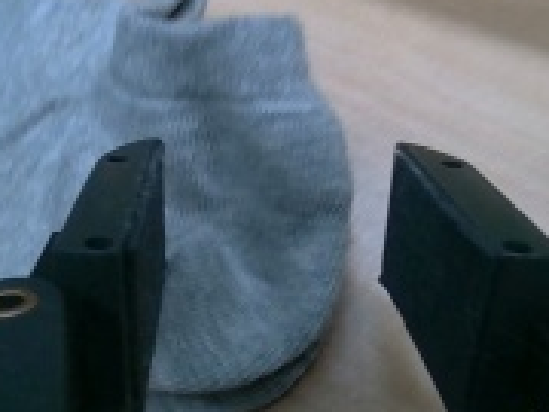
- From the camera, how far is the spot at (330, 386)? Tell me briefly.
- From the lens, the spot at (330, 386) is about 0.114m away.
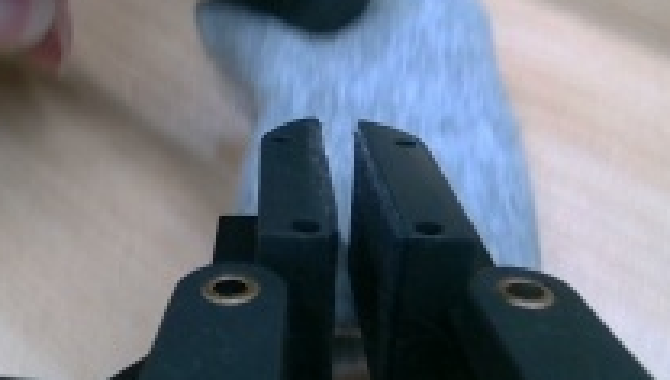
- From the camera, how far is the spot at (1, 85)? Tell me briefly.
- From the lens, the spot at (1, 85) is about 0.163m away.
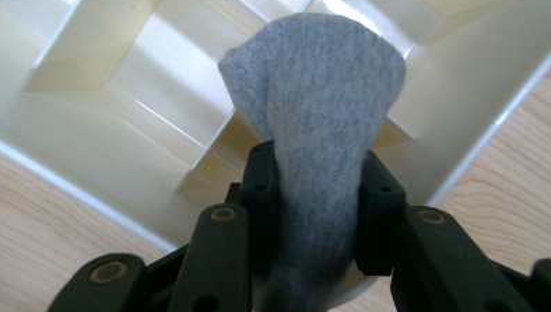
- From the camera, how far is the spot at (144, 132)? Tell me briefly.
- From the lens, the spot at (144, 132) is about 0.140m away.
